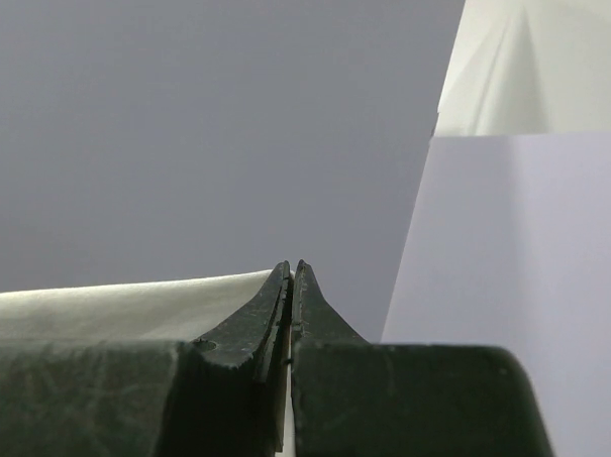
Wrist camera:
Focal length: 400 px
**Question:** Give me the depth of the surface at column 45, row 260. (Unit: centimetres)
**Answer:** It's about 77.5 cm away.

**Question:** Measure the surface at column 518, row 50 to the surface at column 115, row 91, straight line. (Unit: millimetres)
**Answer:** That's roughly 733 mm.

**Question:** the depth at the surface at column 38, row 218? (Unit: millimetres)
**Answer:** 750 mm, roughly.

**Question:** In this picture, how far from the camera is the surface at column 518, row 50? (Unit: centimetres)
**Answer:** Estimated at 70.9 cm.

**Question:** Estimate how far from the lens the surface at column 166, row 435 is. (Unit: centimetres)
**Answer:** The camera is 3.1 cm from the surface at column 166, row 435.

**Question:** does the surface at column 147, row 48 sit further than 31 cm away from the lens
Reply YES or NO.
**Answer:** YES

